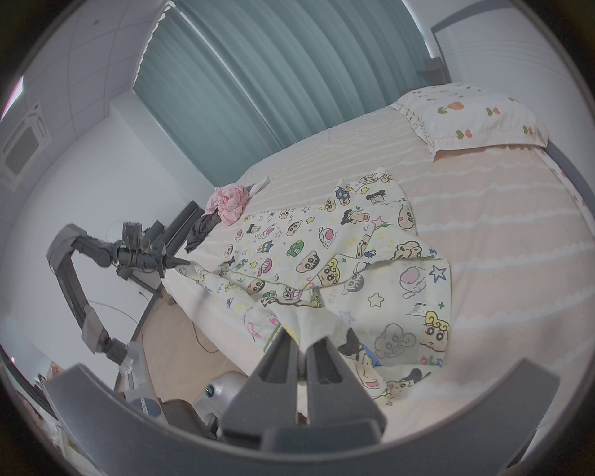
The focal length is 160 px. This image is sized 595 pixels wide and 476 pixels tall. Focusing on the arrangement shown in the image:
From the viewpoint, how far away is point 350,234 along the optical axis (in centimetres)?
29.5

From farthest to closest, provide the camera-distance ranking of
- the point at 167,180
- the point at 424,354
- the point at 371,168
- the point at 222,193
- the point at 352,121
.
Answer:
the point at 167,180 > the point at 352,121 > the point at 222,193 > the point at 371,168 > the point at 424,354

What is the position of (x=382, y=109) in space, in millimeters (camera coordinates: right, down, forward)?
(558, -833, 789)

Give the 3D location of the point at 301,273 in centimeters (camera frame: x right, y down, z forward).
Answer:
(0.8, 6.6, 30.3)

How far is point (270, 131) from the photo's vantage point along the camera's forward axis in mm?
1552

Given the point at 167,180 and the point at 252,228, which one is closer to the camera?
the point at 252,228

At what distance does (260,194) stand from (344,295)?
704mm

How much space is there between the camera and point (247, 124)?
1.553 m

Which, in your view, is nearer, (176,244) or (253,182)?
(253,182)

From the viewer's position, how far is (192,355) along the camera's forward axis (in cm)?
87.0

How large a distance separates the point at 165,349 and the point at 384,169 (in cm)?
201.9

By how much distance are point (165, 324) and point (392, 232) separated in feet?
7.056

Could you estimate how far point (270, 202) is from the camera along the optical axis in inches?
25.42

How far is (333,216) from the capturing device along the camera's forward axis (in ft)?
1.190

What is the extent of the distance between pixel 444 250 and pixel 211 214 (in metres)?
1.012

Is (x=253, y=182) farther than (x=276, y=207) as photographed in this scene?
Yes

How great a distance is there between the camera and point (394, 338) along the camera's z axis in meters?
0.151

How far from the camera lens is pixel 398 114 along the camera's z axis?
1.952ft

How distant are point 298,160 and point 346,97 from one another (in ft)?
2.959

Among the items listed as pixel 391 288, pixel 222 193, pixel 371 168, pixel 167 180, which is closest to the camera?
pixel 391 288

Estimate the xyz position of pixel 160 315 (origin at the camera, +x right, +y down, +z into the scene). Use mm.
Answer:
(-1739, 977, 1536)

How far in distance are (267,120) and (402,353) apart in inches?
77.10

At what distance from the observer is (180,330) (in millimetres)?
1134
